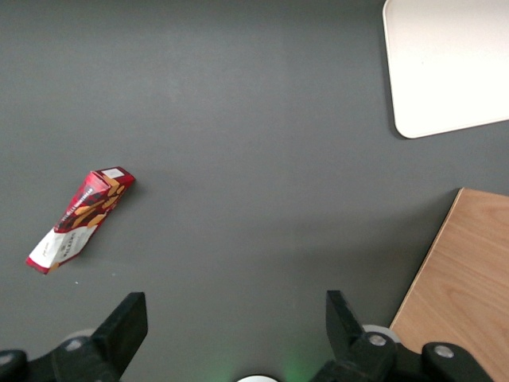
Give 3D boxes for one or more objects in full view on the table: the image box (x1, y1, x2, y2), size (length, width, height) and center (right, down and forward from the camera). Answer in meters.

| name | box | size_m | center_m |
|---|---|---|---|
| red snack box | [26, 167, 135, 274] | [0.215, 0.052, 0.111] | [-0.312, 0.047, 0.575] |

